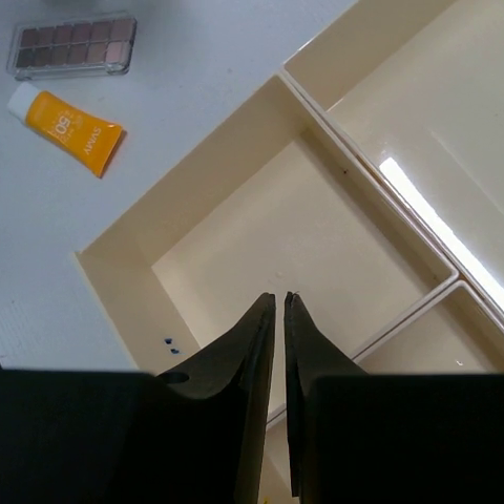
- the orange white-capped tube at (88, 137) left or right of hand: left
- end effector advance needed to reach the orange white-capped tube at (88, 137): 20.7 cm
